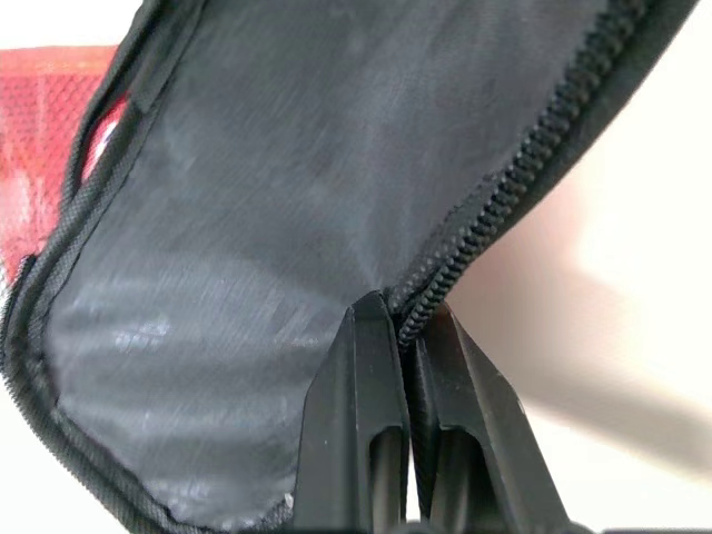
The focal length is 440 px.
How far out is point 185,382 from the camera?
0.115 meters

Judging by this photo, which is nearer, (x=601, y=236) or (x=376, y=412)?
(x=376, y=412)

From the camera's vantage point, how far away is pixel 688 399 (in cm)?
9.6

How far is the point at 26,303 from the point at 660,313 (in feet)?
0.597

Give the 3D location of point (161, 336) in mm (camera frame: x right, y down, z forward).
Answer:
(-52, 19, 121)

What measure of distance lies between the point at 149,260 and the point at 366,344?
0.082 m

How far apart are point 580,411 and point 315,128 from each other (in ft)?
0.301

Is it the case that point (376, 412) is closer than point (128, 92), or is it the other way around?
point (376, 412)

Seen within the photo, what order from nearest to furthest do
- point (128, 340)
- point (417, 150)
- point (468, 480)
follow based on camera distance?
point (468, 480)
point (417, 150)
point (128, 340)

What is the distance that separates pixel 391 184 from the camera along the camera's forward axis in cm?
10.0

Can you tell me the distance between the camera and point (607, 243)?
0.101 metres

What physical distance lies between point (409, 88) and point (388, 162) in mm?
17

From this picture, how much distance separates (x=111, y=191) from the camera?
5.09 inches

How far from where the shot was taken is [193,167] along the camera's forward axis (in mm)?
121

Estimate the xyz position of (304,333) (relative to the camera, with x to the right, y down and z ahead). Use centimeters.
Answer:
(-1.1, 1.5, 10.2)

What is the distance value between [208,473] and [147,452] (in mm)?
22

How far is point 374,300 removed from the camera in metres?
0.081

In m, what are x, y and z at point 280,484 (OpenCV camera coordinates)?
(-0.017, 0.052, 0.104)

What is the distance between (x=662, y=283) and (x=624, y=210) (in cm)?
1.8

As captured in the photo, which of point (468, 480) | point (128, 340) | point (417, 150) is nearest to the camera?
point (468, 480)

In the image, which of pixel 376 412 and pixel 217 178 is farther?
pixel 217 178

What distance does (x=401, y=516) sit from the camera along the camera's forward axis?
61 mm

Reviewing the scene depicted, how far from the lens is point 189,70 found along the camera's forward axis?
0.397ft
